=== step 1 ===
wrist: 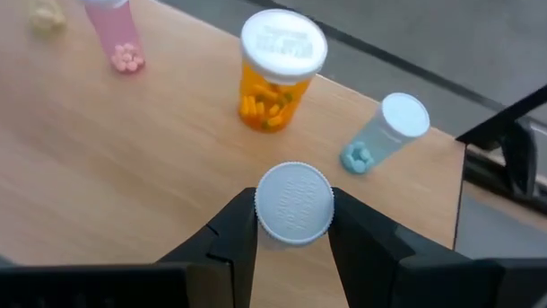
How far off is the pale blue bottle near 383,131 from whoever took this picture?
5.9 inches
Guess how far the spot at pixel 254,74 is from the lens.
6.0 inches
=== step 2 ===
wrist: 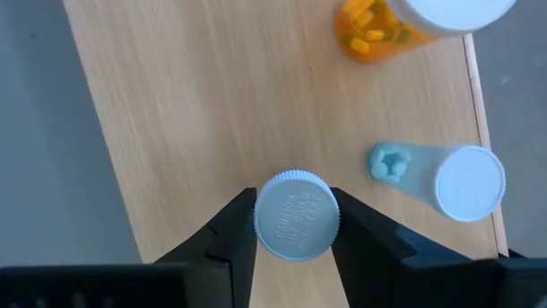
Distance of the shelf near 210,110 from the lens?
5.9 inches
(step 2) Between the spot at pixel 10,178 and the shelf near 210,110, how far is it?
5.8 inches
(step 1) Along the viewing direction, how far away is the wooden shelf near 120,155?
6.9 inches
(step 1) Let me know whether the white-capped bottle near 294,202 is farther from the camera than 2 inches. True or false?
true
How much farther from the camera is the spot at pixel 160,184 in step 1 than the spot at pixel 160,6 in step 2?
1.2 inches
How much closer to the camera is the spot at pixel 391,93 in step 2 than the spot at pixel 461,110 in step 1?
47.3 inches
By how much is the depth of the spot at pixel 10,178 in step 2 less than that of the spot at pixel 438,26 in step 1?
54.8 inches
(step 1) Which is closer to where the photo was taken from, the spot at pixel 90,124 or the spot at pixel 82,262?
the spot at pixel 82,262
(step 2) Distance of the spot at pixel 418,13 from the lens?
3.5 inches
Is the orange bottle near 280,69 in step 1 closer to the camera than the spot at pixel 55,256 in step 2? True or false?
true
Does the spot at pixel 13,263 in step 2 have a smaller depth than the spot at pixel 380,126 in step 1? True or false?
false
